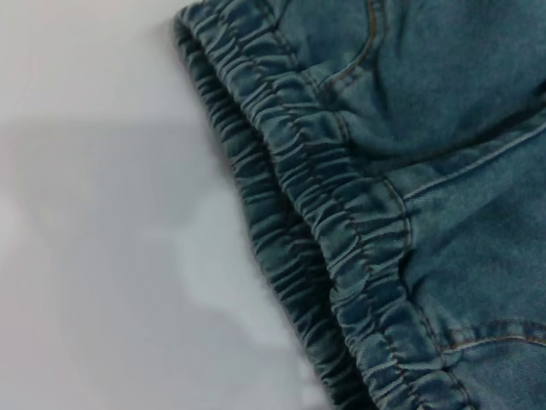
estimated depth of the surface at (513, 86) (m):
0.296
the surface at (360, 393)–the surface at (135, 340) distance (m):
0.106
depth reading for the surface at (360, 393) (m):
0.243
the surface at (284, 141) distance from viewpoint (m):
0.250
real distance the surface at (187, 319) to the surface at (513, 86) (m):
0.220
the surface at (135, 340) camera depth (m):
0.230
